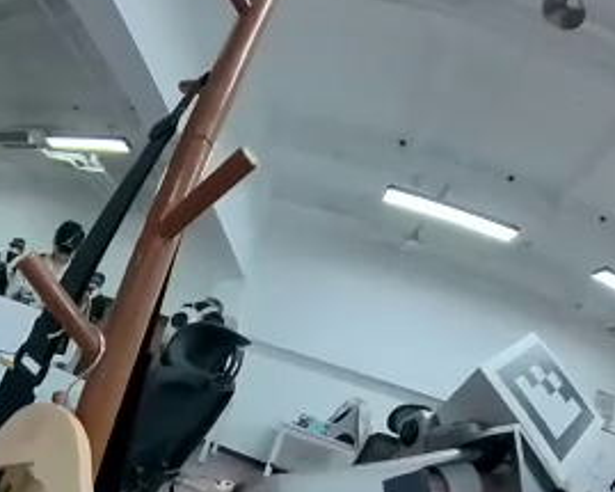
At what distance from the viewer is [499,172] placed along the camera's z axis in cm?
326.4

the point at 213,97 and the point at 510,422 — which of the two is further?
the point at 213,97

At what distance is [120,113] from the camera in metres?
3.594

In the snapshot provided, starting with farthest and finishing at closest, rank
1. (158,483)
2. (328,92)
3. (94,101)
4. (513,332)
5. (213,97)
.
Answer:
(513,332), (94,101), (328,92), (158,483), (213,97)

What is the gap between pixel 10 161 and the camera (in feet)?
14.262

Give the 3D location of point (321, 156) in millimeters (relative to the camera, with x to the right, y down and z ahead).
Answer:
(154, -918, 3740)

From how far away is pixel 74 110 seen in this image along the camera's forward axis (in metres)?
3.619

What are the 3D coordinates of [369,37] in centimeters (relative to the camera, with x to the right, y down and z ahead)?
(48.3, -147.2, 247.9)

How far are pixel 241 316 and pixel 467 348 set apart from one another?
9.002 ft

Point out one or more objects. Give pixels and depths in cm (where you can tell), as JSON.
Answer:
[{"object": "hanger", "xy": [5, 461]}, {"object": "rack", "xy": [165, 223], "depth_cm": 25.8}]

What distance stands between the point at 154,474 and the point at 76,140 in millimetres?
3690

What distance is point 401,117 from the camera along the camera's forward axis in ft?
10.105

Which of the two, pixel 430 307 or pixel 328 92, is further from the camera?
pixel 430 307

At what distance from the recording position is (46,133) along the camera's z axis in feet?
10.715

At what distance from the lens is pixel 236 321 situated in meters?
3.899

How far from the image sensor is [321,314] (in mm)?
4074

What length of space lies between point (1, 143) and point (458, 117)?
4853 millimetres

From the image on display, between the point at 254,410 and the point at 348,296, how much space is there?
5.697ft
